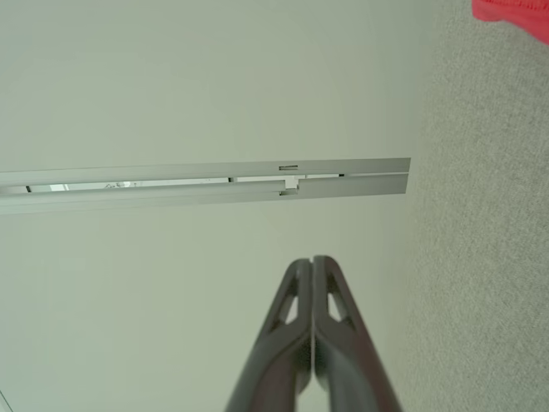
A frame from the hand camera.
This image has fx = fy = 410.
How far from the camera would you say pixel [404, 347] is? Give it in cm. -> Somewhere near 42.2 cm.
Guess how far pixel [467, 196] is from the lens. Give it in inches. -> I'd say 10.6 in.
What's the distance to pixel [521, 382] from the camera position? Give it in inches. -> It's about 8.1 in away.
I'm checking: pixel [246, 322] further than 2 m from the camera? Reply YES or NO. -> NO.
